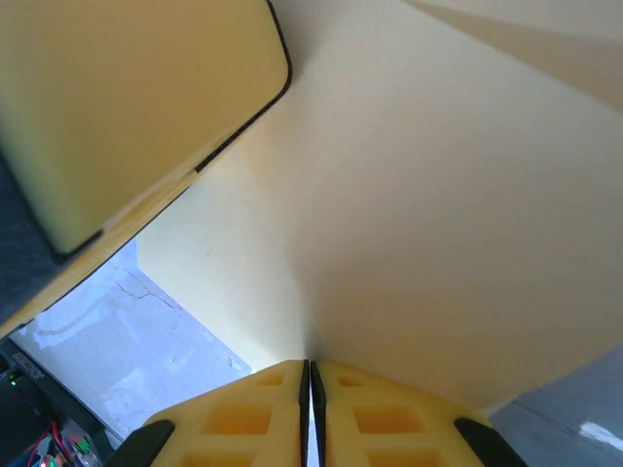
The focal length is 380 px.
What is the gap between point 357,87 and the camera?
0.183ft

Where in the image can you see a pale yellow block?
[128,108]

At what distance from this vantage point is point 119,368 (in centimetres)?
18.8

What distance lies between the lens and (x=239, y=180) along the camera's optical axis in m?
0.079

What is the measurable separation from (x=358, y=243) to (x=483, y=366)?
0.029 metres

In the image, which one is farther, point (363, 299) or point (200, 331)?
point (200, 331)

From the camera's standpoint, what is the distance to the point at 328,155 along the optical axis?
6.4 centimetres

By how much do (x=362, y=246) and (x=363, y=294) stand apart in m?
0.010

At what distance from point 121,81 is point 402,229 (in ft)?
0.144

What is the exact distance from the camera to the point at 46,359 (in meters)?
0.290

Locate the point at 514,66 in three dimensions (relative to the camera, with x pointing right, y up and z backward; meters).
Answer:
(0.024, 0.019, -0.044)

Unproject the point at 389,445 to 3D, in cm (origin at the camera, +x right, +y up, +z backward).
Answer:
(1.2, -3.1, -5.6)

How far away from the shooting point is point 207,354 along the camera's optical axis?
0.123 meters

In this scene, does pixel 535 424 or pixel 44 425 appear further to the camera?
pixel 44 425

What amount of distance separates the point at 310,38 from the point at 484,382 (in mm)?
63

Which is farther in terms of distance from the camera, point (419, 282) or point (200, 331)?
point (200, 331)

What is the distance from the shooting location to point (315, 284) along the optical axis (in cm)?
7.9

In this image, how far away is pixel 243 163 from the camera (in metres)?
0.076
